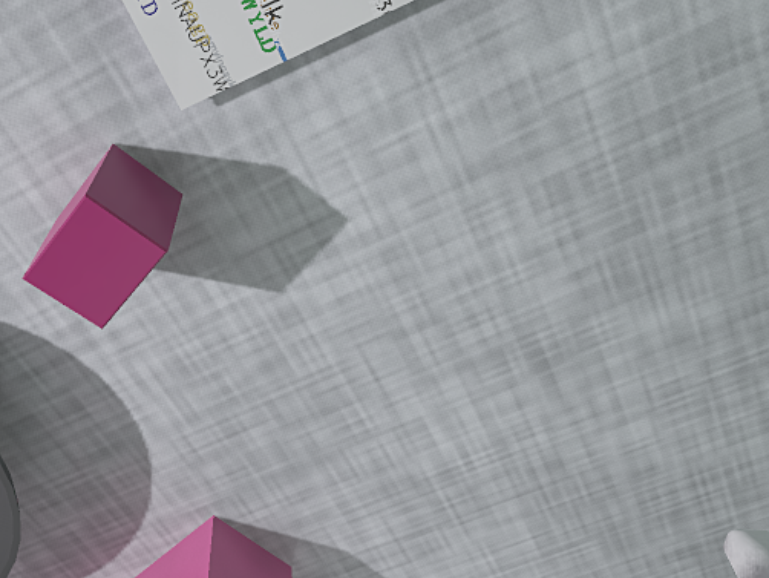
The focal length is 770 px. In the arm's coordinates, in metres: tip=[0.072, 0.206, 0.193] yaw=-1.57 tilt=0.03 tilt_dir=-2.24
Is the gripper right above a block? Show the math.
Block: pixel (106, 238)
Spot straight below the gripper: (282, 90)
Offset right in the image ≈ -0.056 m
Offset up in the image ≈ -0.033 m
Image right, in the arm's axes = (cos(yaw), sin(yaw)) = (cos(-1.57), sin(-1.57)) = (0.001, -1.000)
Image up, in the arm's axes = (-sin(yaw), cos(yaw)) = (1.000, 0.001)
Move = offset right × image right + offset up × image up = -0.056 × (0.001, -1.000) + (-0.033) × (1.000, 0.001) = (-0.033, 0.056) m
Target = tip + move = (0.072, 0.206) + (-0.033, 0.056) = (0.039, 0.262) m
Distance to move = √((-0.033)² + 0.056²) = 0.065 m
Lined up (within 0.02 m)? 0.065 ≥ 0.02, so no
